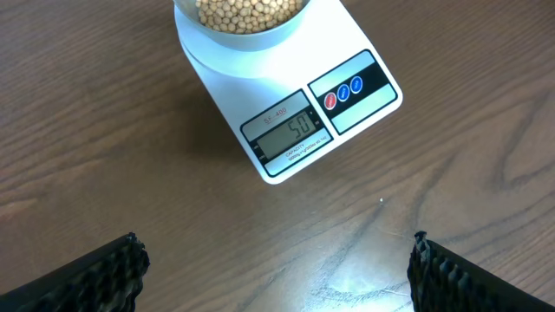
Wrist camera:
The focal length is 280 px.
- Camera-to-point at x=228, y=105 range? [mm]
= 255
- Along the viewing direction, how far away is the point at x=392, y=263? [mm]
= 253
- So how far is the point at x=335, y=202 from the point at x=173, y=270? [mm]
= 162
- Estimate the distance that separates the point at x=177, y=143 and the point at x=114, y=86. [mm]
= 91
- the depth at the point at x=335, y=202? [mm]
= 262
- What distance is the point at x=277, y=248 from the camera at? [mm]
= 257
